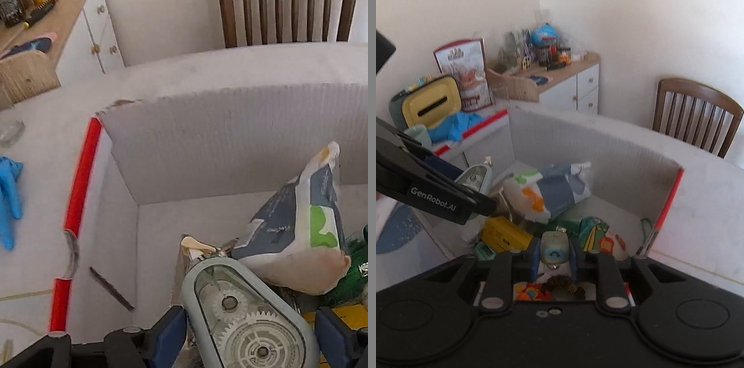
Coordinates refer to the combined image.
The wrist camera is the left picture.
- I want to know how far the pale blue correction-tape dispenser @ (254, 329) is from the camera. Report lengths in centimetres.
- Roughly 13.2 centimetres.
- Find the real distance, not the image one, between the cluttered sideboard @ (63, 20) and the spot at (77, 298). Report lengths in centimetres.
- Roughly 63.7 centimetres.
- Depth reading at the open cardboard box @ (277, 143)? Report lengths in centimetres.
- Roughly 24.8 centimetres.
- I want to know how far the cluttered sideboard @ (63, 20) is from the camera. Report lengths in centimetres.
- Roughly 61.9 centimetres.
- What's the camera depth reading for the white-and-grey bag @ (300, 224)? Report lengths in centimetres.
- Roughly 16.7 centimetres.
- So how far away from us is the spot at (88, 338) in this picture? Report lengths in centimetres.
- Roughly 16.7 centimetres.
